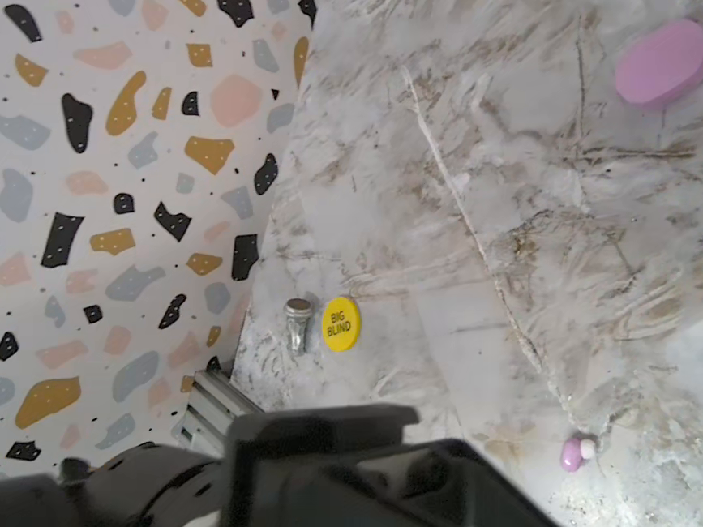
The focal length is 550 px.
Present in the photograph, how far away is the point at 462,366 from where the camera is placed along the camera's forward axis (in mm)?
439

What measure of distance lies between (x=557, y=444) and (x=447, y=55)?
32.2cm

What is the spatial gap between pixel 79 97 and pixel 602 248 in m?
0.503

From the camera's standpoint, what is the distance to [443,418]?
449 mm

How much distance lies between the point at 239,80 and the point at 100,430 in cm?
40.4

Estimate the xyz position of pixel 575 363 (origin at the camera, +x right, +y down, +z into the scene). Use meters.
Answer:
(0.162, 0.067, 0.367)

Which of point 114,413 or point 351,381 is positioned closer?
point 351,381

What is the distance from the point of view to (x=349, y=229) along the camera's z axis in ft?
1.820

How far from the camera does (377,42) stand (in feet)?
1.806

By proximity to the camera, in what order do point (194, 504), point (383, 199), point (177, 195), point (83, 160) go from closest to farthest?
1. point (194, 504)
2. point (383, 199)
3. point (83, 160)
4. point (177, 195)

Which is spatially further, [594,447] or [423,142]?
[423,142]

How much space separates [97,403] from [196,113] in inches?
12.64

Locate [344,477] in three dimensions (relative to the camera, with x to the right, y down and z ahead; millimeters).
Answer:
(-1, 46, 128)

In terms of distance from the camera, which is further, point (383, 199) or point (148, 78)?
point (148, 78)

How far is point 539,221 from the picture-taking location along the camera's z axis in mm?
399

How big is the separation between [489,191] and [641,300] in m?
0.151

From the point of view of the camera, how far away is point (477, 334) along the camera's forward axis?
1.415ft

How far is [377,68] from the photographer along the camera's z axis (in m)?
0.547

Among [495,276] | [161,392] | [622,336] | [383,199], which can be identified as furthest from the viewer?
[161,392]

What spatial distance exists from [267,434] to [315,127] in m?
0.498

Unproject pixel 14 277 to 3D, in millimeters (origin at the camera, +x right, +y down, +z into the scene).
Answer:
(-311, 14, 596)

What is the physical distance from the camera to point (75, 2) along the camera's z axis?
1.850 ft

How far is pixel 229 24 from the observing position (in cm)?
64.8
